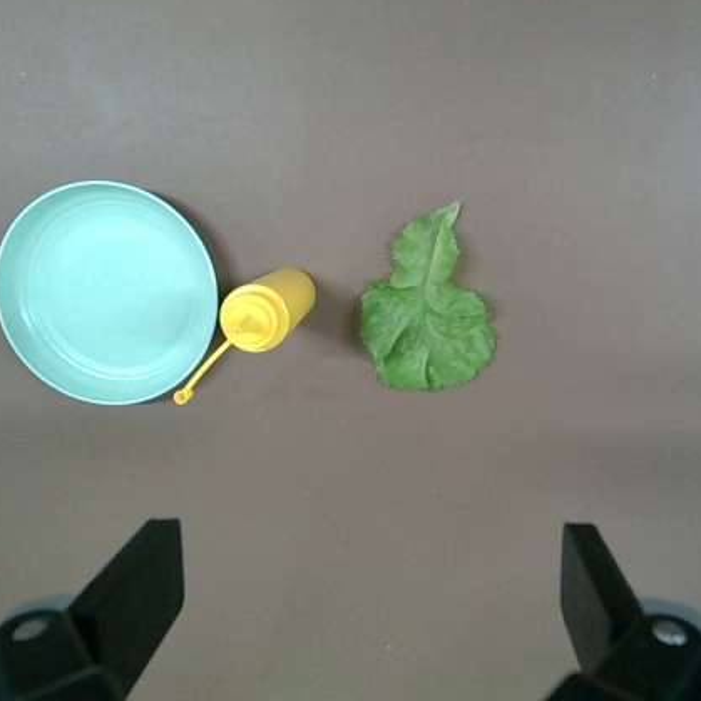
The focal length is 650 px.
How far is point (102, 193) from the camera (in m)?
0.559
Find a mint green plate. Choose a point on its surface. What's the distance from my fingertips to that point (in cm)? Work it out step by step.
Where the fingertips would meet: at (378, 538), depth ≈ 16.4 cm
Mint green plate: at (106, 295), depth ≈ 58.4 cm
Ahead = object depth − fingertip depth = 58.4 − 16.4 = 42.0 cm
Right of the fingertips ≈ -27.4 cm
Down from the fingertips ≈ -6.6 cm
Straight-line distance = √(ahead² + right² + down²) = √(42.0² + (-27.4)² + (-6.6)²) = 50.6 cm
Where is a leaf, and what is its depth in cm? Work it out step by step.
Pixel: (429, 337)
Edges: (400, 235), (443, 385)
Size in pixels = √((443 − 400)² + (385 − 235)²) = 156 px
Actual size ≈ 14.0 cm
Depth = focal length × actual size ÷ size in pixels = 650 × 14.0 ÷ 156 = 58.3 cm
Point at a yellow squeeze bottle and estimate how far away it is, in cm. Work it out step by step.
Pixel: (261, 308)
Edges: (221, 306), (251, 352)
Size in pixels = √((251 − 221)² + (352 − 306)²) = 55 px
Actual size ≈ 3.7 cm
Depth = focal length × actual size ÷ size in pixels = 650 × 3.7 ÷ 55 = 43.7 cm
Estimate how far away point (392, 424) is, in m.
0.604
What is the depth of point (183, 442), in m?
0.611
